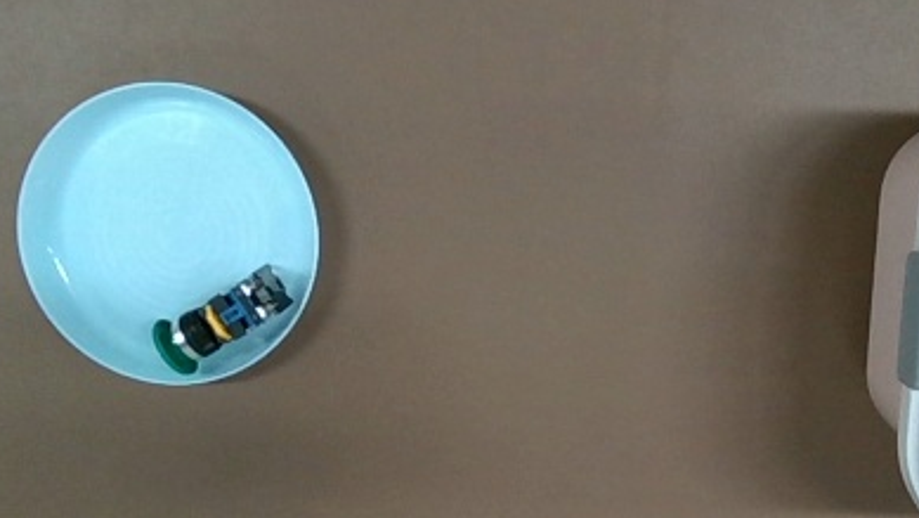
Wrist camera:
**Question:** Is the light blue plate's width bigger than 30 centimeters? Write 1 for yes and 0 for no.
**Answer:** 0

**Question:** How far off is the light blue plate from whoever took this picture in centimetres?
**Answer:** 56.9

